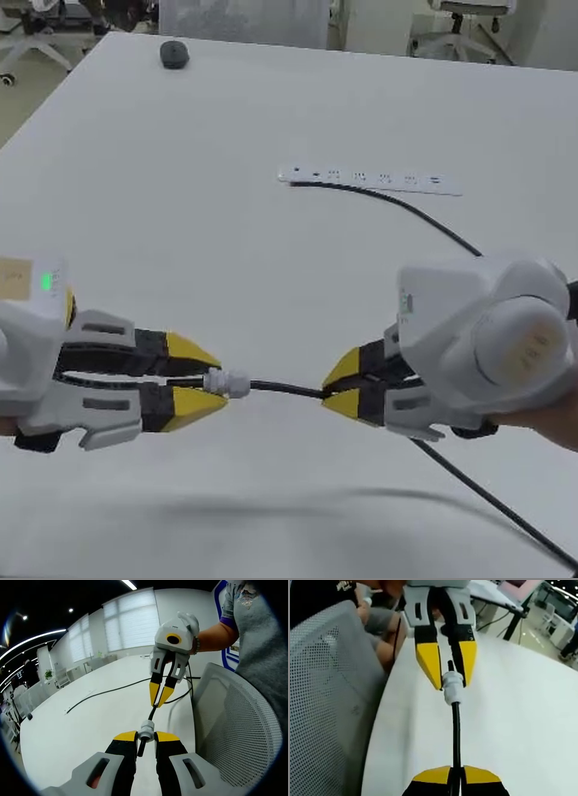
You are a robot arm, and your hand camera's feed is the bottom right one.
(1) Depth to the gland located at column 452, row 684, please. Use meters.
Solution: 0.153 m
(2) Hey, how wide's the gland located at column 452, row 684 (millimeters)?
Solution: 19 mm
